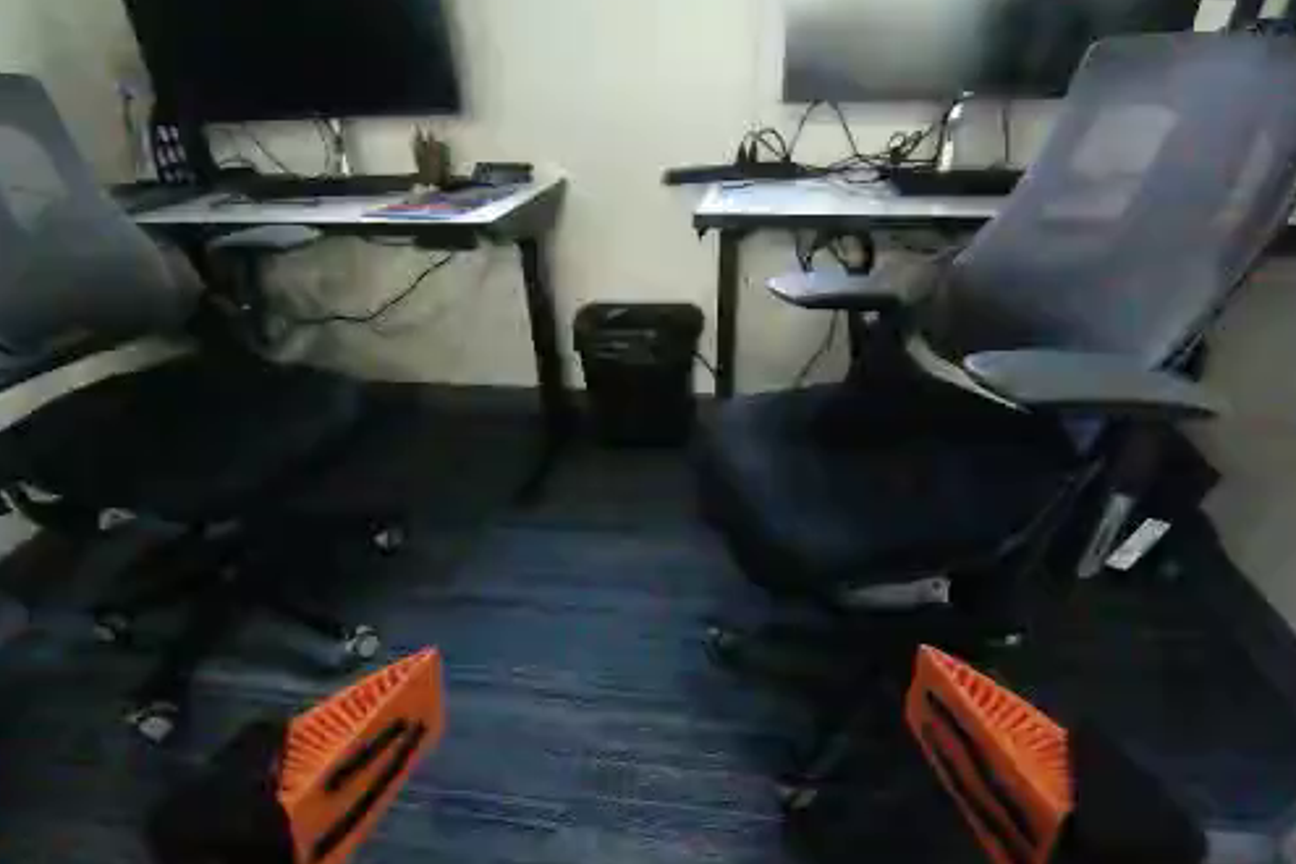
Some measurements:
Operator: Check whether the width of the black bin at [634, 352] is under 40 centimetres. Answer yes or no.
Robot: Yes.
